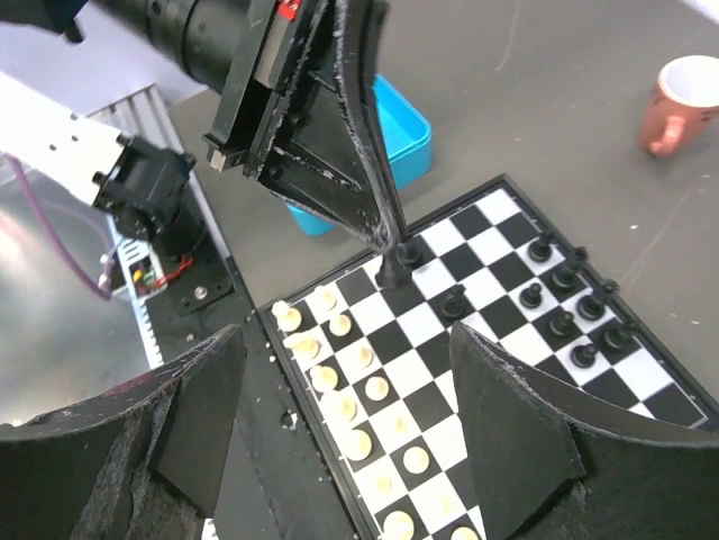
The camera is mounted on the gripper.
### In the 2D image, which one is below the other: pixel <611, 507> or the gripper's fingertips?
pixel <611, 507>

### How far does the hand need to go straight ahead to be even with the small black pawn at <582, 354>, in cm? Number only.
11.1

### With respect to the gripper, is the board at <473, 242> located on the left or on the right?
right

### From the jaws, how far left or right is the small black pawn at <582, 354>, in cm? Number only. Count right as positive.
20.0

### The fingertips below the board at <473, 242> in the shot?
yes

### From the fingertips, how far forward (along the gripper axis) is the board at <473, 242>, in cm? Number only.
24.6

